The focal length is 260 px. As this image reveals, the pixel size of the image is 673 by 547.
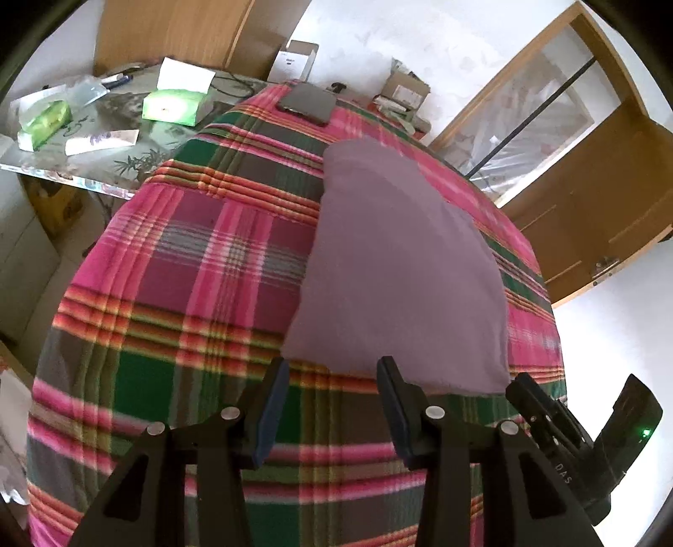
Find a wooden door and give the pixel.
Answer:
(589,189)

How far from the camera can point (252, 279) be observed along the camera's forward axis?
0.165 metres

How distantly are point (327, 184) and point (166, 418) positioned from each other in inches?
7.20

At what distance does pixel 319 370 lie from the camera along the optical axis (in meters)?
0.162

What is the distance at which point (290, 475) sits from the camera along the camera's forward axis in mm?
123

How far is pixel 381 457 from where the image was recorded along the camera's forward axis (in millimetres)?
152

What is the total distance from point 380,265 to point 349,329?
0.159 feet

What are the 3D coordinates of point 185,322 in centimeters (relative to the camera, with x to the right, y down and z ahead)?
(-8.7, 1.6, 13.3)

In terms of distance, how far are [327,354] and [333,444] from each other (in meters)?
0.065

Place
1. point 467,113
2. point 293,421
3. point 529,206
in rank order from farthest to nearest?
point 529,206 → point 467,113 → point 293,421

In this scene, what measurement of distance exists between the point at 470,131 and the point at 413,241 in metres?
1.764

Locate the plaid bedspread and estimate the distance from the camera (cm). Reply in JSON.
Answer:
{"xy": [189, 274], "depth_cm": 14.5}

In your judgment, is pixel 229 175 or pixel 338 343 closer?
pixel 338 343

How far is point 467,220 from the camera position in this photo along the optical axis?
27.2 centimetres

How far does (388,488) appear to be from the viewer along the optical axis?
0.469 ft

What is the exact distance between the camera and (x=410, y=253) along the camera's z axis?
0.172m

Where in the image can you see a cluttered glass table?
[84, 126]

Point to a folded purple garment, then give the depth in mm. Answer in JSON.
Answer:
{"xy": [400, 269], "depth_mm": 162}

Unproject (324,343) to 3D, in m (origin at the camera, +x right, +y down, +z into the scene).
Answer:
(-0.005, 0.025, 0.131)

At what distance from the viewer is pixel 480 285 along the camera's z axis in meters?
0.224

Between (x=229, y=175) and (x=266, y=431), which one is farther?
(x=229, y=175)
